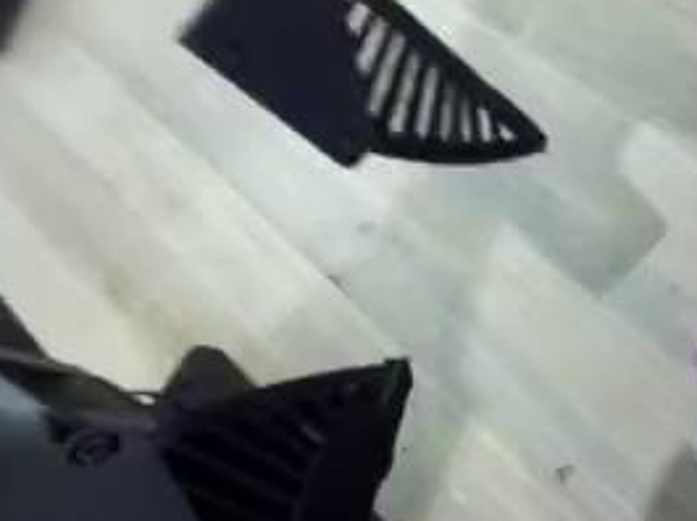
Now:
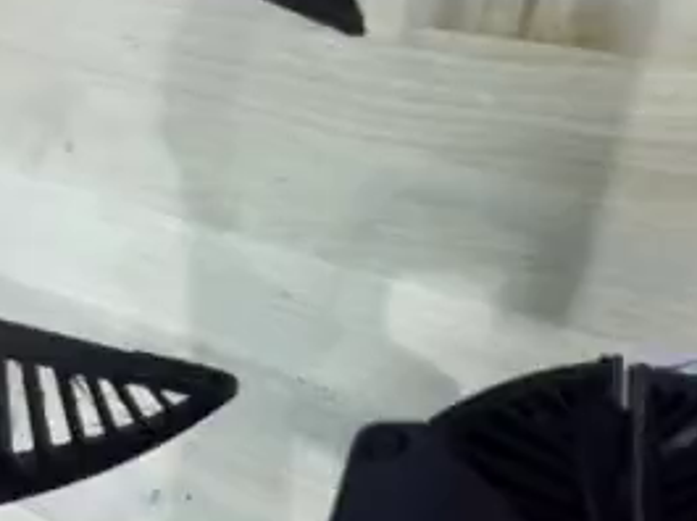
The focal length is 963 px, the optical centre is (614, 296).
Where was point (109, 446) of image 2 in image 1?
[447, 149]
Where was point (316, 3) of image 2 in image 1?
out of view
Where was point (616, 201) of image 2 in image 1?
out of view
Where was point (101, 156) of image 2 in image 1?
out of view
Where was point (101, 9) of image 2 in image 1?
out of view
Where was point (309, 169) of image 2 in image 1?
[598, 7]
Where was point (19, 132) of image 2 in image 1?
out of view
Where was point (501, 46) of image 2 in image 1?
out of view
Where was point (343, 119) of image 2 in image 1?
out of view
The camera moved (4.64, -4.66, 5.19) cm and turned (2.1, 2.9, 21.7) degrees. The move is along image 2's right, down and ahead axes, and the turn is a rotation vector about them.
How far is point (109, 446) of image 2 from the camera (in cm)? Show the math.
In image 1: (447, 149)
Lens distortion: small
Corrected for the turn = (447, 149) rotated by (-2.1, -2.9, -21.7) degrees = (362, 264)
Shift in x = 362 − 109 = 253 px
Pixels from centre = 362 − 614 = -252 px
Depth = (focal length × move right − pixels from centre × move ahead) / shift = (963 × 4.64 − (-252) × 5.19) / 253 = (4468.32 − (-1307.88)) / 253 = 5776.2 / 253 = 22.8 cm
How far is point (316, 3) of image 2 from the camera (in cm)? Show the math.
In image 1: out of view, so can't triangulate
Depth by eye ≈ 24.0 cm
